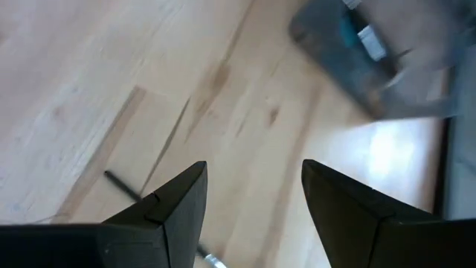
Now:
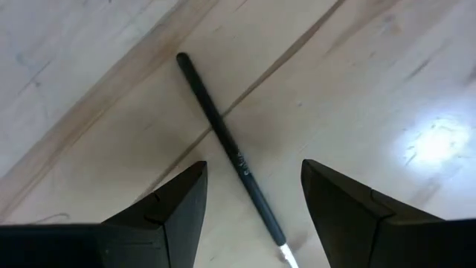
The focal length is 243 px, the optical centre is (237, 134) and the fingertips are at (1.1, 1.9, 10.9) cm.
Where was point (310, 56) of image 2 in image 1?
[177, 146]
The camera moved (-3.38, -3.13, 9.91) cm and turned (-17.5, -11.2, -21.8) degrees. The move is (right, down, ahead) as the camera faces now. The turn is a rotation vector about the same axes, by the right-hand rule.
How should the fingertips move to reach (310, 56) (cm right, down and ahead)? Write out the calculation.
Same point in image 1: (177, 146)
Lens distortion: small
With the camera's turn undone = (177, 146) rotated by (17.5, 11.2, 21.8) degrees = (238, 58)
Shift in x = 238 - 310 = -72 px
Pixels from centre = 238 - 237 = 1 px
Depth = (focal length × move right - pixels from centre × move ahead) / shift = (243 × (-3.38) - 1 × 9.91) / (-72) = (-821.34 - 9.91) / (-72) = -831.25 / (-72) = 11.5 cm
Right of the camera = (x - centre x) × depth / focal length = (310 - 237) × 11.5 / 243 = 3.5 cm
Down from the camera = (y - centre y) × depth / focal length = (56 - 134) × 11.5 / 243 = -3.7 cm
From the fingertips = (right, down, depth) - fingertips = (3.5, -3.7, 11.5) - (1.1, 1.9, 10.9) = (2.4, -5.6, 0.6) cm
Is that point where the fingertips would close? no
